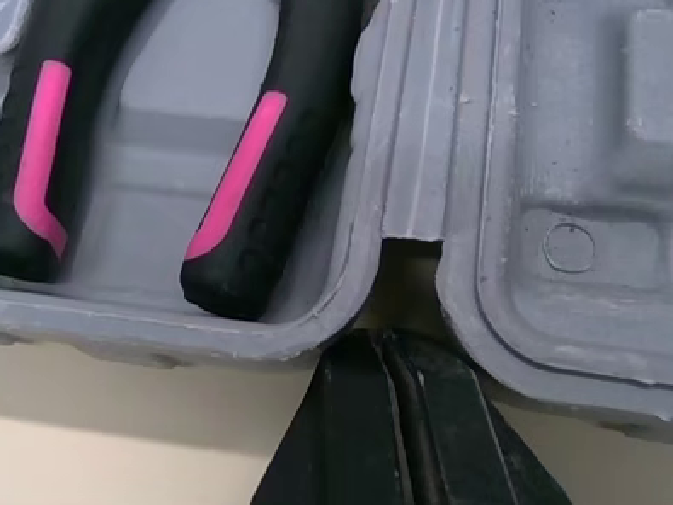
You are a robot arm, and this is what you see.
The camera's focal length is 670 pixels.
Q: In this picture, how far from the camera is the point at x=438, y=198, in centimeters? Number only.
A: 8.7
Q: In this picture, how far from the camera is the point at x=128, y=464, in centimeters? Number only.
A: 9.9
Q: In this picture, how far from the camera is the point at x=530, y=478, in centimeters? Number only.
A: 6.7
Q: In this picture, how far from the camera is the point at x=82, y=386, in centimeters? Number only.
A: 10.3
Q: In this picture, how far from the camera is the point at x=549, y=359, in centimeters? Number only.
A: 7.6
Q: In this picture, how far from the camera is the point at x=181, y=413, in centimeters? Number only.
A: 10.1
